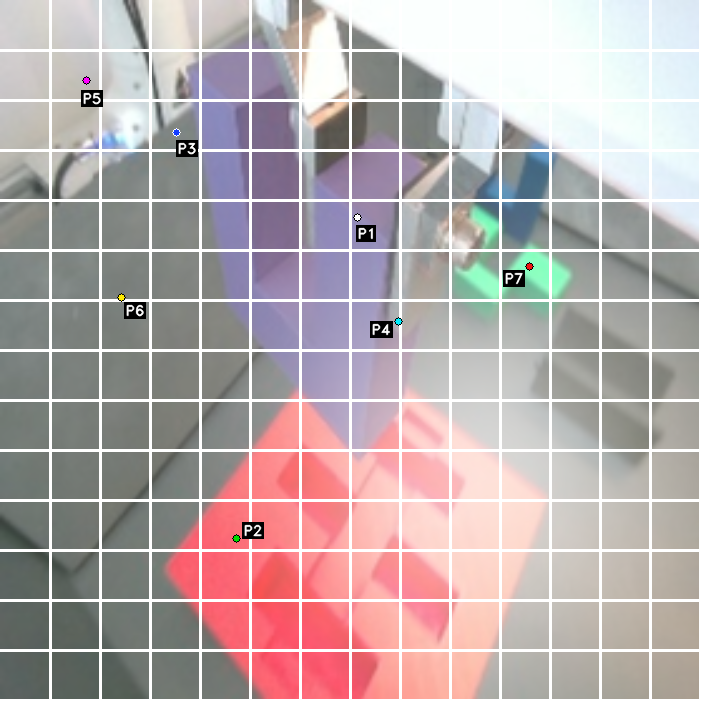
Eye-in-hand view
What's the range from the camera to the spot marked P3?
455 millimetres
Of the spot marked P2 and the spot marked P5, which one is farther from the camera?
The spot marked P5
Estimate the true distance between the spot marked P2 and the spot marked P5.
828 millimetres
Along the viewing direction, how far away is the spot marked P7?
537 millimetres
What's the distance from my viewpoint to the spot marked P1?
129 millimetres
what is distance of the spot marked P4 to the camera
138 millimetres
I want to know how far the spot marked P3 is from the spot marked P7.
432 millimetres
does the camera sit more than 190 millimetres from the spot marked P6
Yes
